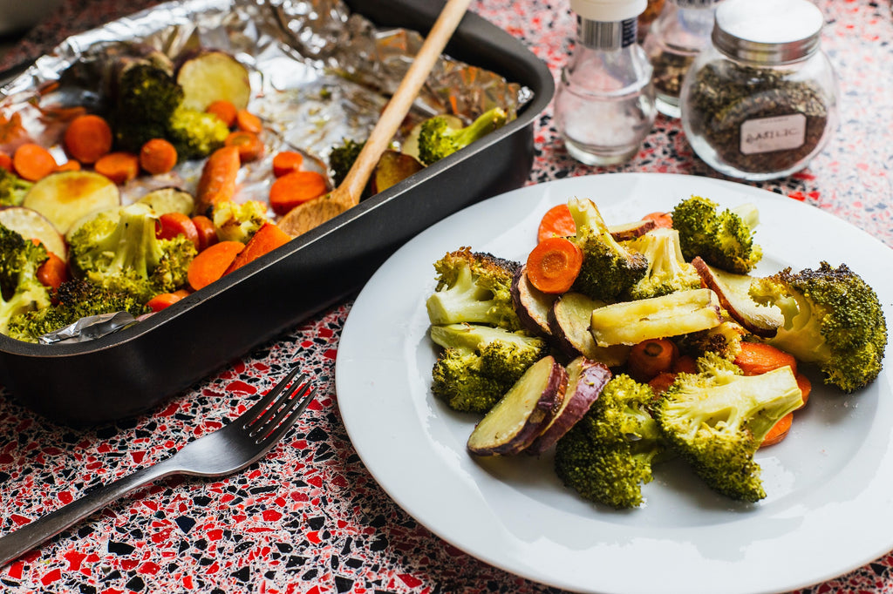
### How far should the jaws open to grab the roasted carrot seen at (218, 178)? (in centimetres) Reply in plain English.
The roasted carrot seen at (218, 178) has a width of 2.0 centimeters.

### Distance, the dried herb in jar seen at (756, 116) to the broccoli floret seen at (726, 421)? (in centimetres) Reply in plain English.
The Euclidean distance from the dried herb in jar seen at (756, 116) to the broccoli floret seen at (726, 421) measures 20.5 centimeters.

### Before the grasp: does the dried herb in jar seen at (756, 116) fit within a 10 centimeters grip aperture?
Yes

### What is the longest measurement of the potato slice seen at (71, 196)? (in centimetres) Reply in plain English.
Physically, the potato slice seen at (71, 196) is about 5.4 centimeters in length.

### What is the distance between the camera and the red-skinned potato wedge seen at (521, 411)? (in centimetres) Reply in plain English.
From the viewpoint of this photo, the red-skinned potato wedge seen at (521, 411) is 48.9 centimeters away.

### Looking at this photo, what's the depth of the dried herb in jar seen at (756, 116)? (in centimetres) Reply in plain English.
In camera coordinates, the dried herb in jar seen at (756, 116) has a depth of 63.3 centimeters.

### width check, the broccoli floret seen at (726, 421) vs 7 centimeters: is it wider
No

